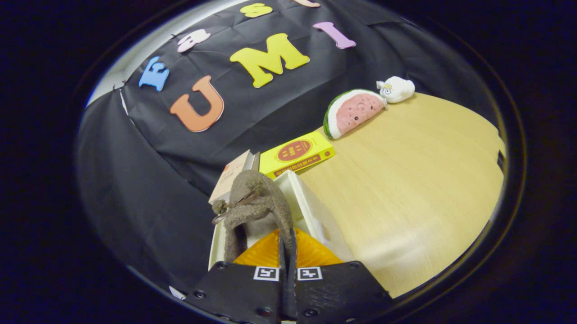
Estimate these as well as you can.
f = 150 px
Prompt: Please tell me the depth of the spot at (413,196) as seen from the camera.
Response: approximately 0.213 metres

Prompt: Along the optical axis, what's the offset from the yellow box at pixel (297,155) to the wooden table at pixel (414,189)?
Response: approximately -0.260 metres

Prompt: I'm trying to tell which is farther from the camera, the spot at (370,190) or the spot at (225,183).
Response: the spot at (225,183)

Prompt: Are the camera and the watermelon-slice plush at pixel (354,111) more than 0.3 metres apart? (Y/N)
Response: Y

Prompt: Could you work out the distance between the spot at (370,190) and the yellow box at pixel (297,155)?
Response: approximately 0.266 metres

